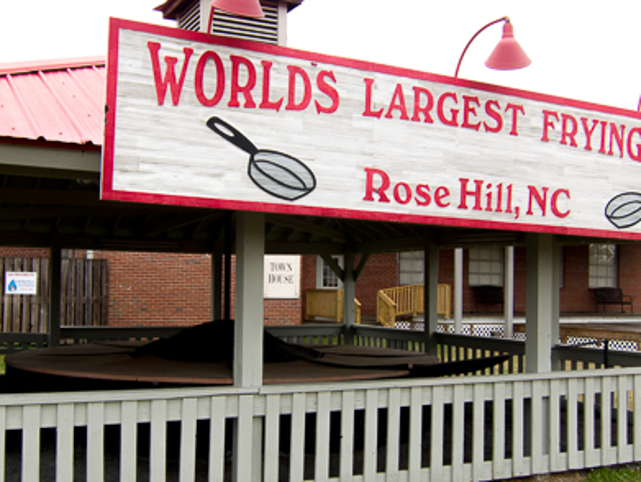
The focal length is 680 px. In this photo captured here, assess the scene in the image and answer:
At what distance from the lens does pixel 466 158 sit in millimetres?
5396

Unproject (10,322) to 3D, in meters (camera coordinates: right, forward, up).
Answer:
(-7.57, 16.50, -1.99)

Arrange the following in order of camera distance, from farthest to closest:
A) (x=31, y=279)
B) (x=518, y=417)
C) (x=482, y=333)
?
1. (x=482, y=333)
2. (x=31, y=279)
3. (x=518, y=417)

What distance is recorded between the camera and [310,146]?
4.80m

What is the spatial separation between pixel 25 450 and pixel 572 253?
2443 centimetres

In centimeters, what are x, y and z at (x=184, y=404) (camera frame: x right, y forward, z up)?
(-98, 484, -118)

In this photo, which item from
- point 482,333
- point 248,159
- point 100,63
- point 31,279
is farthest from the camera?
point 482,333

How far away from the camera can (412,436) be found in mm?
5519

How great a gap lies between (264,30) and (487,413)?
27.8ft

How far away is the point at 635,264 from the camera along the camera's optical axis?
2752 cm

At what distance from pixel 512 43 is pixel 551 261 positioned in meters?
2.04

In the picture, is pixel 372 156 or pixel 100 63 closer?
pixel 372 156

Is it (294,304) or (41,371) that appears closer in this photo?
(41,371)

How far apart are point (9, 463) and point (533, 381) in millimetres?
4752

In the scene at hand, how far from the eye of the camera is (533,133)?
5725 millimetres

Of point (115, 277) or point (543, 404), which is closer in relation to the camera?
point (543, 404)

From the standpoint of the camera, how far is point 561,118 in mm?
5864

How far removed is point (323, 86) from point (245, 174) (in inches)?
35.1

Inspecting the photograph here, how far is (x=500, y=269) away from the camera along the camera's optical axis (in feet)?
81.5

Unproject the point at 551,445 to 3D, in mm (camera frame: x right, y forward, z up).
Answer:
(2135, 6185, -1885)

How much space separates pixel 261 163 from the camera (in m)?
4.63

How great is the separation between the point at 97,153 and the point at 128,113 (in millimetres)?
380

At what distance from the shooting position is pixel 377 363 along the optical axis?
7334 mm
